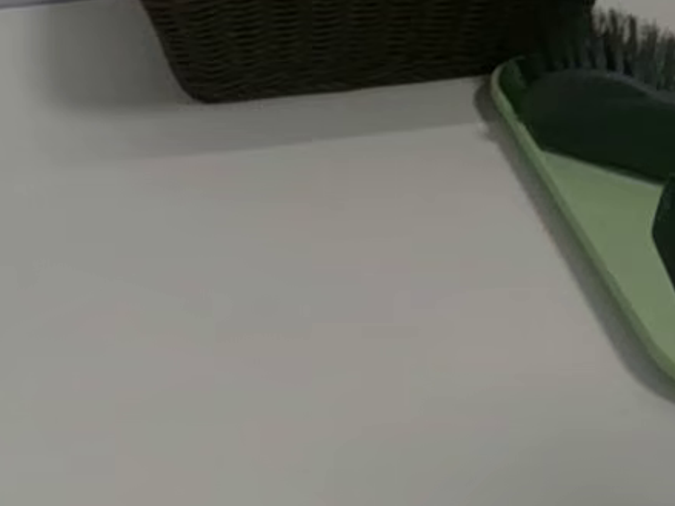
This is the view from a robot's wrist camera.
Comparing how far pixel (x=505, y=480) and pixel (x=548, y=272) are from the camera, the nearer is pixel (x=505, y=480).
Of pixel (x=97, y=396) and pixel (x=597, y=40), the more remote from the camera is pixel (x=597, y=40).
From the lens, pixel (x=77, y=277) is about 45.6cm away.
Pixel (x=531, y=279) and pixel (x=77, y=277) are 20.8cm apart.
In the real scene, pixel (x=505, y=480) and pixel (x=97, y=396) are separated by 16.2cm, point to point.
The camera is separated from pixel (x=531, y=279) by 46.0cm.
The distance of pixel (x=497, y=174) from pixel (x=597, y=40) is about 8.4cm.
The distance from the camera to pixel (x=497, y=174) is 52.3cm.
